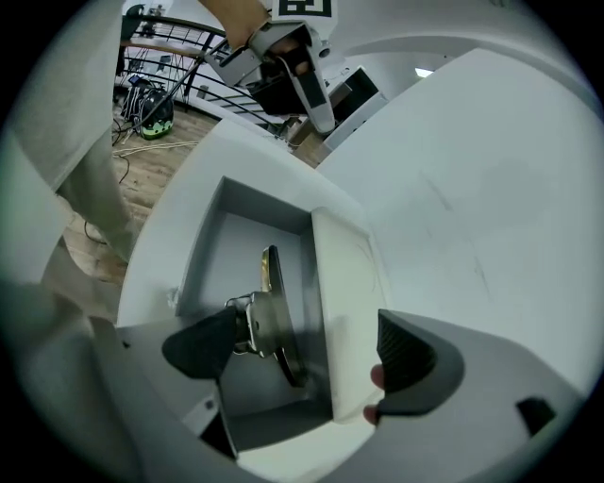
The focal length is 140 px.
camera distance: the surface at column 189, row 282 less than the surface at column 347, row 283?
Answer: yes
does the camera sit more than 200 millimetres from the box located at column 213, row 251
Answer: no
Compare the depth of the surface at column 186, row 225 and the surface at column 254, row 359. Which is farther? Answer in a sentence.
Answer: The surface at column 186, row 225 sits farther back.
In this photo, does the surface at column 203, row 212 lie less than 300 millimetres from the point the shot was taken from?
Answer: yes
